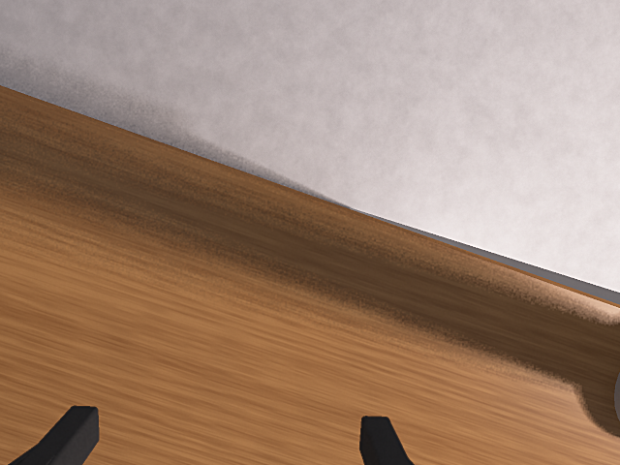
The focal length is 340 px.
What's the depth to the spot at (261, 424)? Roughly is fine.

Around 0.22 metres

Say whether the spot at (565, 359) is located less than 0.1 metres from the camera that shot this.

No

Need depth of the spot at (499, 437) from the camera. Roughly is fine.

Around 0.24 metres

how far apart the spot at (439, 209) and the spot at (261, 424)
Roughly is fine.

Around 1.10 metres

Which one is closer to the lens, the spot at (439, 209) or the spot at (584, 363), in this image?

The spot at (584, 363)

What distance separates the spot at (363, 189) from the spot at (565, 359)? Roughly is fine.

Around 0.96 metres

